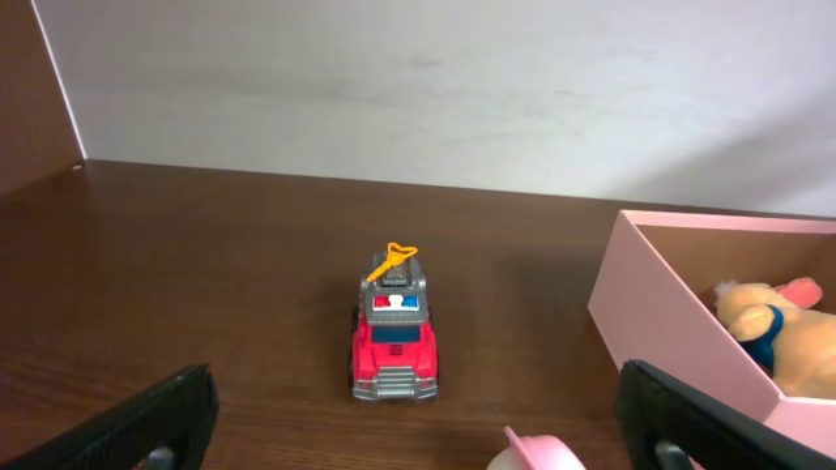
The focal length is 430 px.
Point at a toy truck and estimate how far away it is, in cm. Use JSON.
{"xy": [393, 371], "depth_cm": 27.7}
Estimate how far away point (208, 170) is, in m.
0.64
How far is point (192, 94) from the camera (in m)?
0.60
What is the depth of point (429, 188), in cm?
62.4
